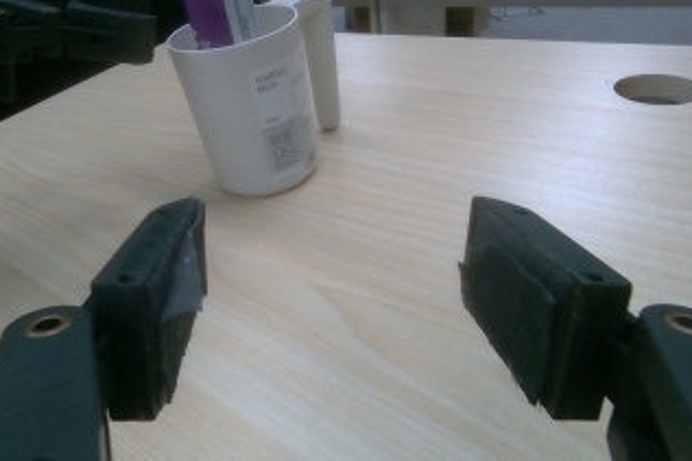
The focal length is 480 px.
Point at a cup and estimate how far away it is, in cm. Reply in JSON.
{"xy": [245, 81], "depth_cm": 24.6}
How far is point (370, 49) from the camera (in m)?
0.475
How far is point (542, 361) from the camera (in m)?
0.074
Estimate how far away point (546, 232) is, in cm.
8.2
